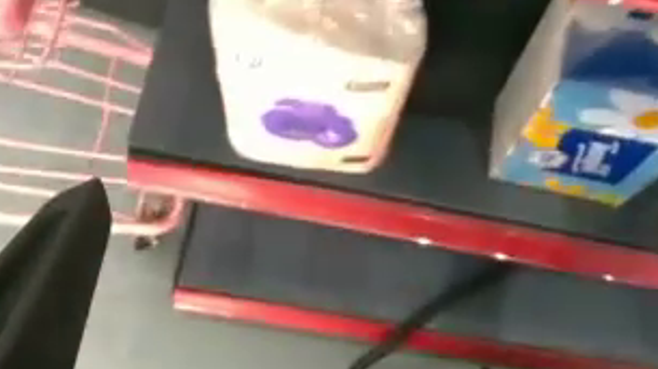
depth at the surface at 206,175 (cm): 72.1
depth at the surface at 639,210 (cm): 70.6
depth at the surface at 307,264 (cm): 108.2
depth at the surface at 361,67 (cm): 55.9
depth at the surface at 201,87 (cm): 74.3
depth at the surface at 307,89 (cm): 59.4
